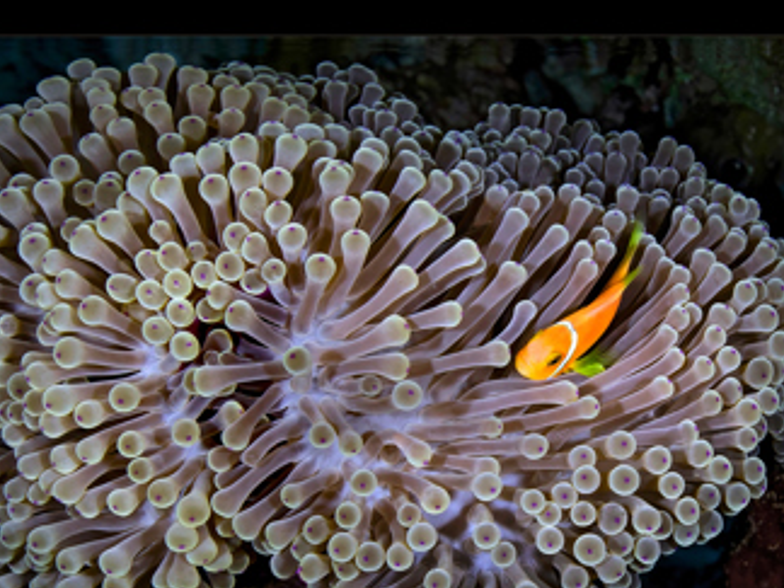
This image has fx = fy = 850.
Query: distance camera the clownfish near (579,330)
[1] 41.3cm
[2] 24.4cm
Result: [1] 41.3cm
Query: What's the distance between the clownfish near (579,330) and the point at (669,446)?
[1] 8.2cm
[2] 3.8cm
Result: [1] 8.2cm
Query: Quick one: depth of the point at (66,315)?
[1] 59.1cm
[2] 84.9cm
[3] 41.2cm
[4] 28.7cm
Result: [3] 41.2cm
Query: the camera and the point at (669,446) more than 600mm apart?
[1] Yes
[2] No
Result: [2] No
